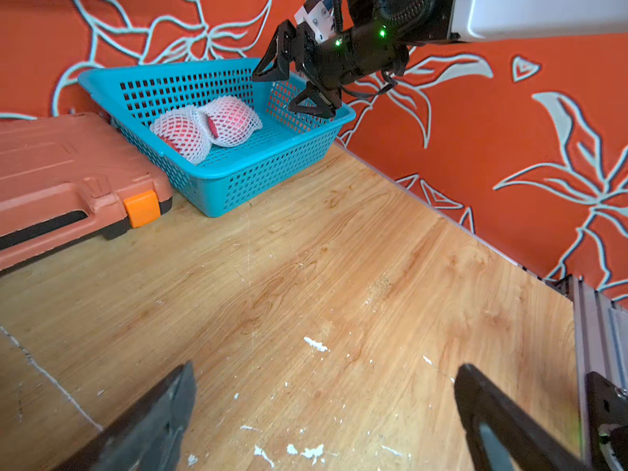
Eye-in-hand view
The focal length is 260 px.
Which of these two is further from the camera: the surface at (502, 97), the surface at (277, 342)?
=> The surface at (502, 97).
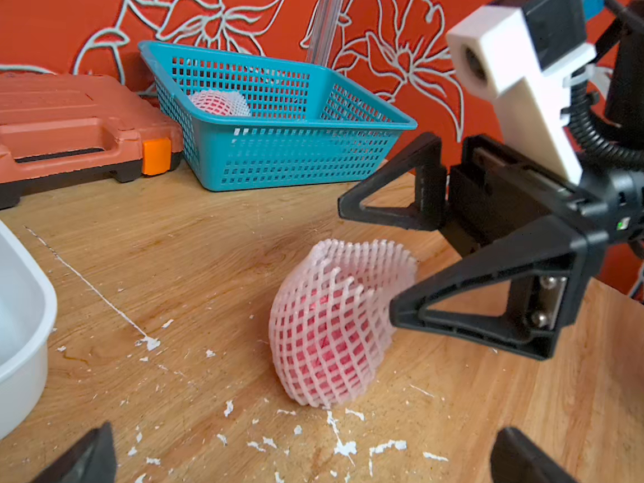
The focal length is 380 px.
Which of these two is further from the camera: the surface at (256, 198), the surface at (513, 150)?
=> The surface at (256, 198).
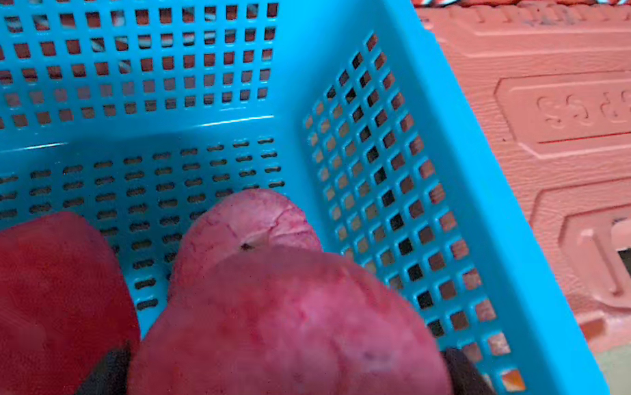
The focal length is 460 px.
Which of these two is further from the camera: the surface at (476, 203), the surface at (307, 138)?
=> The surface at (307, 138).
